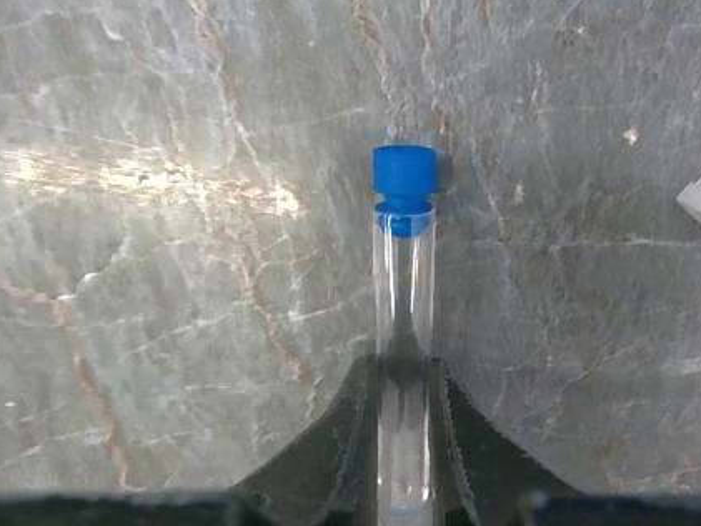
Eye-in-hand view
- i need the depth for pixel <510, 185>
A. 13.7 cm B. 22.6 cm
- A.
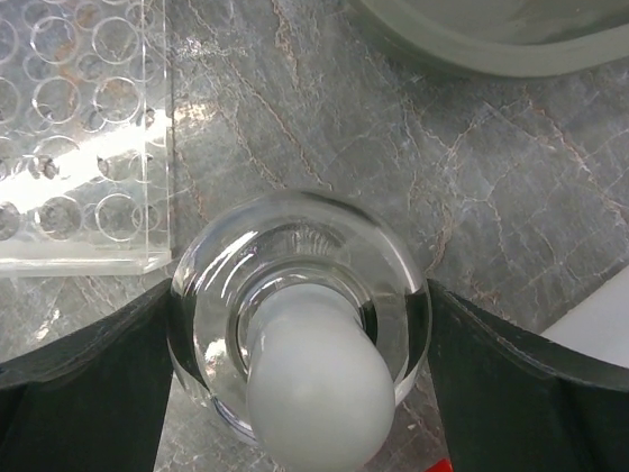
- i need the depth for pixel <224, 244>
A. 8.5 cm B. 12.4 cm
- B.
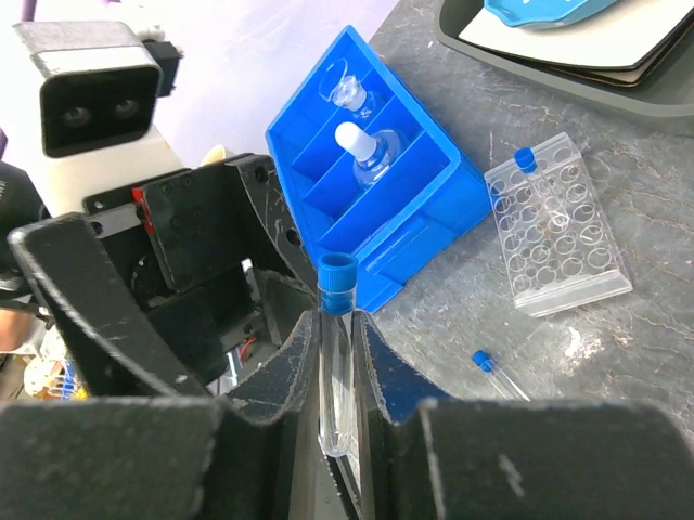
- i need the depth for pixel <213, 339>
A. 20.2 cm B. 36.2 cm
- A.
